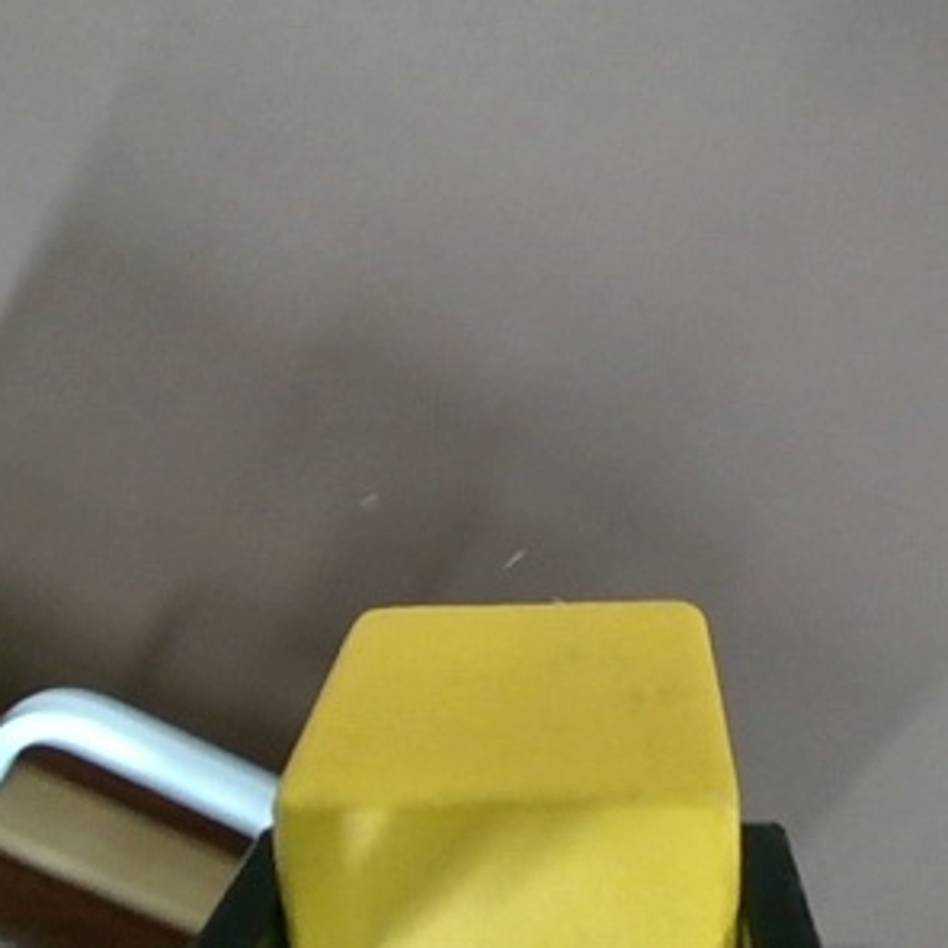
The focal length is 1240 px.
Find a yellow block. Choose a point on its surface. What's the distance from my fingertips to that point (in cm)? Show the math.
Where the fingertips would meet: at (522, 885), depth ≈ 16.4 cm
Yellow block: at (507, 805), depth ≈ 13.5 cm
Ahead = object depth − fingertip depth = 13.5 − 16.4 = -2.9 cm
Right of the fingertips ≈ 0.0 cm
Down from the fingertips ≈ -1.9 cm
Distance = √(ahead² + right² + down²) = √((-2.9)² + 0.0² + (-1.9)²) = 3.5 cm
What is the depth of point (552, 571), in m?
0.45
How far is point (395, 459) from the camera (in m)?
0.43
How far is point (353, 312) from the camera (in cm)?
41.4
